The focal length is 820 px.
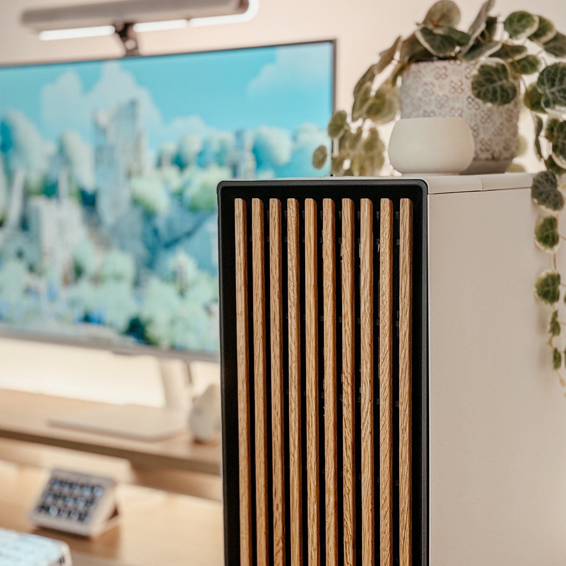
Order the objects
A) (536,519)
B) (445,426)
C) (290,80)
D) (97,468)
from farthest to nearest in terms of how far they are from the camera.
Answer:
1. (97,468)
2. (290,80)
3. (536,519)
4. (445,426)

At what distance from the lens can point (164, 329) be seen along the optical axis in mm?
1409

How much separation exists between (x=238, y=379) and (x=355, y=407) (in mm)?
121

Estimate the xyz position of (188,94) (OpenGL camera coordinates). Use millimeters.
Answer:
(-156, 310, -1356)

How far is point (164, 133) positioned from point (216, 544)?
2.21 ft

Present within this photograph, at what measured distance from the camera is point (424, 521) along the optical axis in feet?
2.31

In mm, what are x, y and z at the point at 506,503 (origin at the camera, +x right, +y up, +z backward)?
(232, -229, -855)

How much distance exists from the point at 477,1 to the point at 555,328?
65cm

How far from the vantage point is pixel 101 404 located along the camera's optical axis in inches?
62.3

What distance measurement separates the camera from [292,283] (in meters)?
0.74

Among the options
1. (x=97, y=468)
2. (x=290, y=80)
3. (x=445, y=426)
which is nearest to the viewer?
(x=445, y=426)

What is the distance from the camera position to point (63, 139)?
149cm

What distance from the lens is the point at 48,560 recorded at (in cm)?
111

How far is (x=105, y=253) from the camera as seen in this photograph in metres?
1.46

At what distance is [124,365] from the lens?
177 centimetres

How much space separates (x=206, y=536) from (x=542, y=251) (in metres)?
0.73

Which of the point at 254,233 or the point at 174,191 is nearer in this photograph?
the point at 254,233

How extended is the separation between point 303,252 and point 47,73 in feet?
3.16

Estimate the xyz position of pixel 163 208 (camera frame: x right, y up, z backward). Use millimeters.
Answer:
(-202, 126, -1386)

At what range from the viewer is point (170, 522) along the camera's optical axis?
1374 millimetres

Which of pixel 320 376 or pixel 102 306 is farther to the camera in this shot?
pixel 102 306

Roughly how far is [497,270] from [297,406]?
0.24 metres
